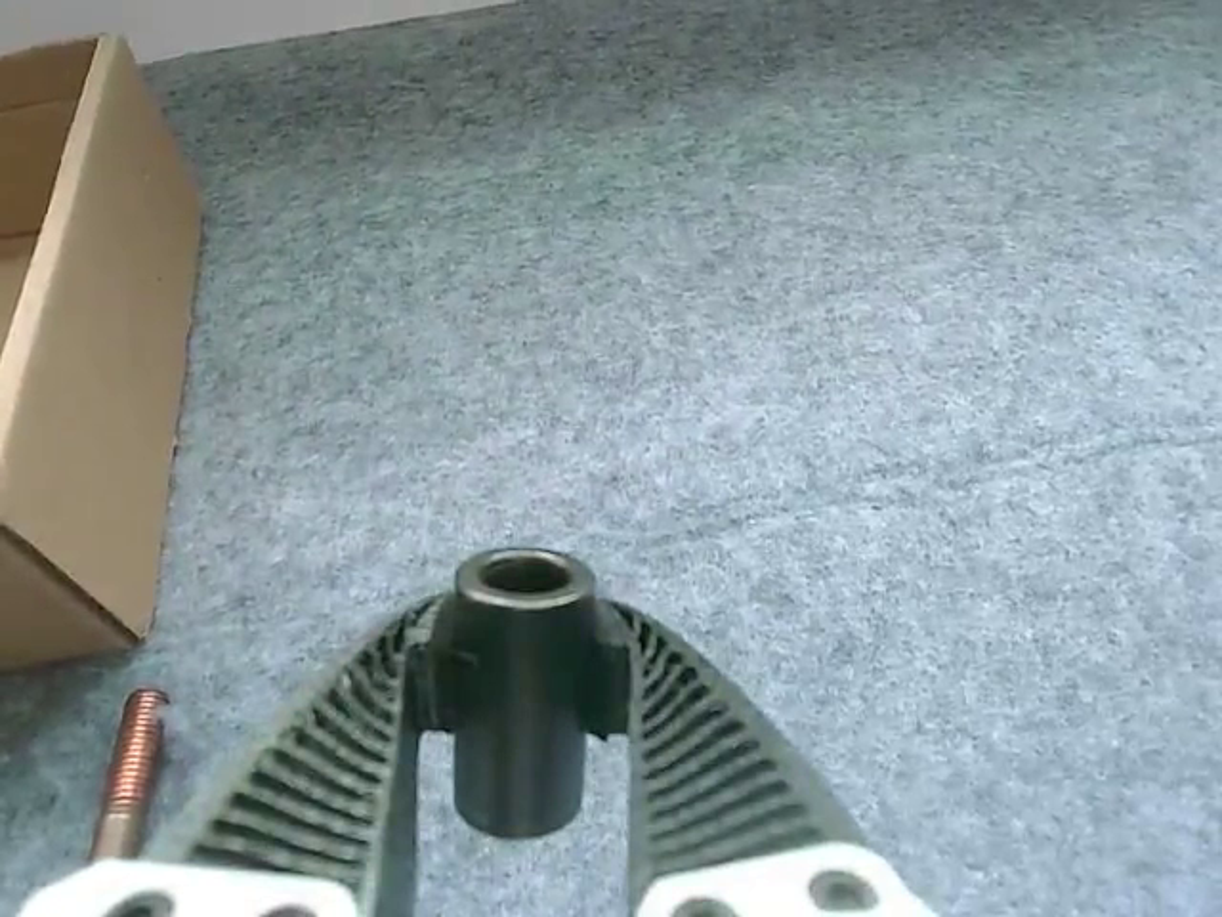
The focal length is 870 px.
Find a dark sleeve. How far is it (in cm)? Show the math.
Location: (520, 736)
Edge pixels: (524, 549), (524, 837)
Size in pixels = 837 - 549 = 288 px
Actual size: about 3.9 cm
Distance from the camera = focal length * actual size / size in pixels = 870 * 3.9 / 288 = 11.8 cm
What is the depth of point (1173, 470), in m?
0.228
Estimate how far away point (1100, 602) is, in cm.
20.9
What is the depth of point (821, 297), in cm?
27.6
